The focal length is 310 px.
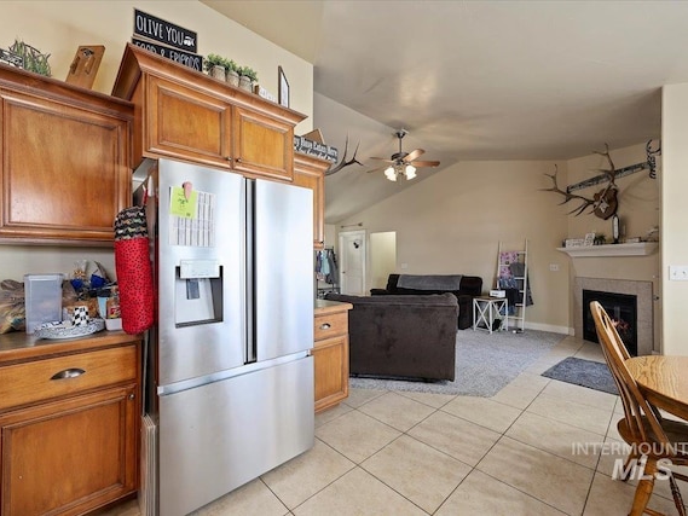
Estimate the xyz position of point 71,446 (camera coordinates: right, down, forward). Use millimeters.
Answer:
(-1192, 825, 1298)

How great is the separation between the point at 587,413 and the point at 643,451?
52.1 inches

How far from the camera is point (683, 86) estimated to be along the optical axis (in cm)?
279

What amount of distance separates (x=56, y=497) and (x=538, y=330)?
6.28 meters

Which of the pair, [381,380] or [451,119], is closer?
[381,380]

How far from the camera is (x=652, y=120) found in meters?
3.50

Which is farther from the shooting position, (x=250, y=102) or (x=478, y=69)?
(x=478, y=69)

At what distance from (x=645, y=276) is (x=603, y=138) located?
185 centimetres

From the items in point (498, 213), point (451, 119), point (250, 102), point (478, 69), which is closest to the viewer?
point (250, 102)

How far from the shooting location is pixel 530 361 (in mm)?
3834

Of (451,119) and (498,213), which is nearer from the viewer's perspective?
(451,119)

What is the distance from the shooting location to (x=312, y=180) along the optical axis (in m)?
2.58

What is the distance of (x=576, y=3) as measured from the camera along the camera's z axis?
1.95m

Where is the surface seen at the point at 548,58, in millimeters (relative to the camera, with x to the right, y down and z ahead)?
(1618, -1586, 2495)

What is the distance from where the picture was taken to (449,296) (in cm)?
310

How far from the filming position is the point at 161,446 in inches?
52.1

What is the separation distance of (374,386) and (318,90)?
124 inches

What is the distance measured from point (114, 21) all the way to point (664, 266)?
469cm

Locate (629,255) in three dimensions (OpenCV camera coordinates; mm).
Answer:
(3768, -33, 4196)

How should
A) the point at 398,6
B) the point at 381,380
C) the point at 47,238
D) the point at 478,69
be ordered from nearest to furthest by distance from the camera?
the point at 47,238 < the point at 398,6 < the point at 478,69 < the point at 381,380

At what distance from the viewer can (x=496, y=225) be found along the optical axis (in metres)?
6.02

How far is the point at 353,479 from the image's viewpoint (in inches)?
68.4

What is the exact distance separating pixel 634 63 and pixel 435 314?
2.57m
